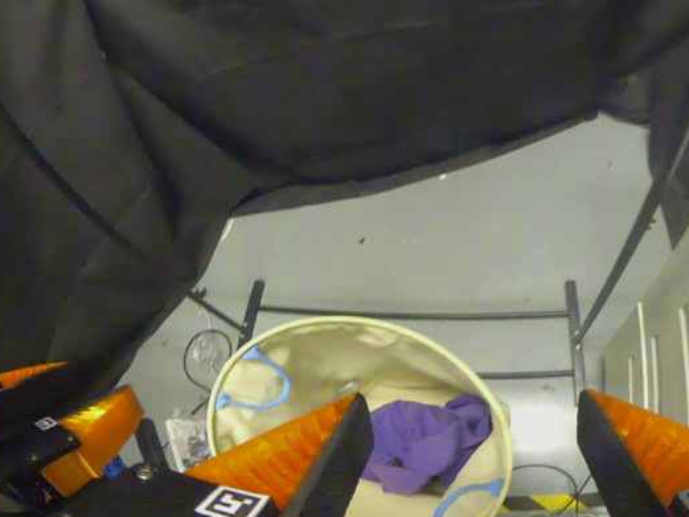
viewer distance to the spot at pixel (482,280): 106.7 cm
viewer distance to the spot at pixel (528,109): 113.4 cm
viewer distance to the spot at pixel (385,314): 110.9 cm
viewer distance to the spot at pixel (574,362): 85.1 cm
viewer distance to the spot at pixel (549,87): 105.2 cm
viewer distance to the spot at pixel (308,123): 117.6 cm
